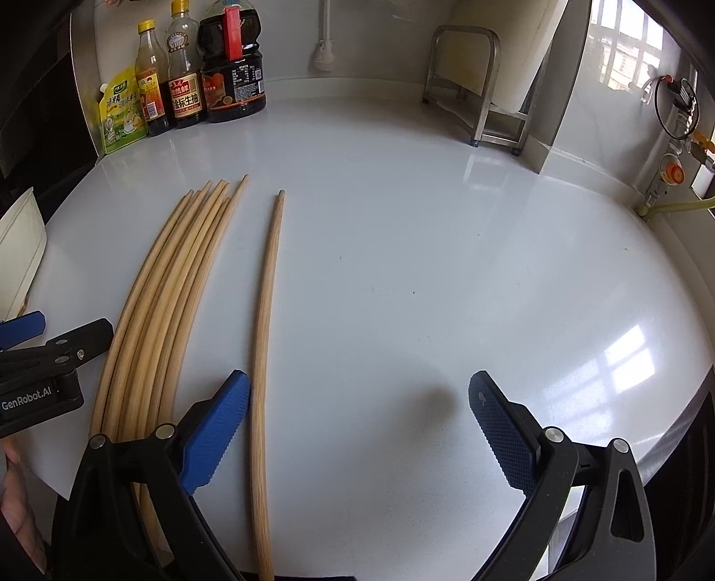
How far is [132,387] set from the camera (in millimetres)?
95

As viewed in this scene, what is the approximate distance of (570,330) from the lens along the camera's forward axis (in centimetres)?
14.1

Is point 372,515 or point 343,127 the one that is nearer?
point 372,515

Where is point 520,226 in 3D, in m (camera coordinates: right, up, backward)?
(0.135, 0.065, -0.195)

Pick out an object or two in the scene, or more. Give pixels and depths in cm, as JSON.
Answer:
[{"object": "metal rack", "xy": [474, 85], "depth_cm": 24.9}]

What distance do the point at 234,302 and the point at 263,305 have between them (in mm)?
19

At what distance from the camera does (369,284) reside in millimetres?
151

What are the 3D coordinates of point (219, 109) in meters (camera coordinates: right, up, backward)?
(-0.215, 0.300, -0.302)

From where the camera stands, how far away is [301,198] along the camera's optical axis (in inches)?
7.66

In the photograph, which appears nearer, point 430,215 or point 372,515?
point 372,515

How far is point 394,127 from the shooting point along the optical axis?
298mm

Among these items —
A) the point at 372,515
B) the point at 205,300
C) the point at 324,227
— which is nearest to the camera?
the point at 372,515

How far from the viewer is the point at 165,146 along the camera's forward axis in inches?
11.17

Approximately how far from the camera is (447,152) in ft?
0.866

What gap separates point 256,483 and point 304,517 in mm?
24

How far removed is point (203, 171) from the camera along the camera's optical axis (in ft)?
0.735

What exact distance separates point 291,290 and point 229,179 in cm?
15.1

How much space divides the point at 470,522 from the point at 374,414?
6.9 centimetres
